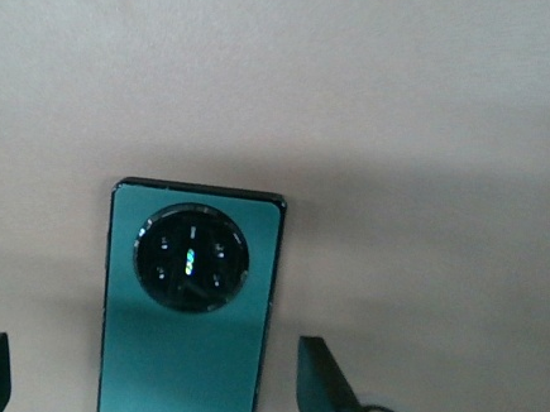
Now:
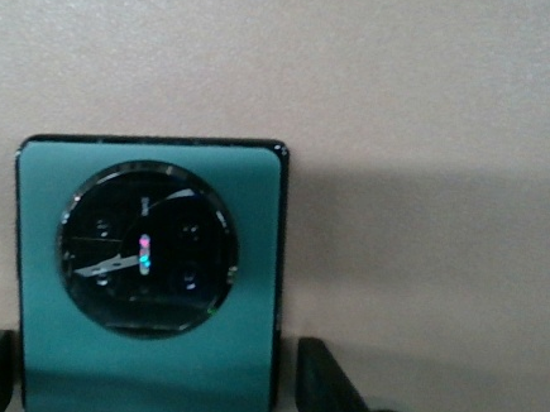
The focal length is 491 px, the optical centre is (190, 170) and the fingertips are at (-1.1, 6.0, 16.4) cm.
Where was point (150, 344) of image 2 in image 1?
[188, 316]
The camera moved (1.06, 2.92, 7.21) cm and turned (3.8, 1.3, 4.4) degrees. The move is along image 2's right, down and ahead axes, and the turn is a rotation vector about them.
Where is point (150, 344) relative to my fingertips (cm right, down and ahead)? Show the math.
Match in image 1: (188, 316)
Lens distortion: small
Without the rotation = (188, 316) rotated by (-3.8, -1.3, -4.4) degrees = (189, 352)
Shift in x = 189 - 150 = 39 px
Pixels from centre = 189 - 190 = -1 px
Depth = (focal length * move right - pixels from centre * move ahead) / shift = (491 * 1.06 - (-1) * 7.21) / 39 = (520.46 - (-7.21)) / 39 = 527.67 / 39 = 13.5 cm
Right of the camera = (x - centre x) * depth / focal length = (150 - 190) * 13.5 / 491 = -1.1 cm
Down from the camera = (y - centre y) * depth / focal length = (344 - 170) * 13.5 / 491 = 4.8 cm
Offset = (right, down, depth) - fingertips = (-1.1, 4.8, 13.5) - (-1.1, 6.0, 16.4) = (0.0, -1.2, -2.9) cm
Is that point where the fingertips would close? maybe
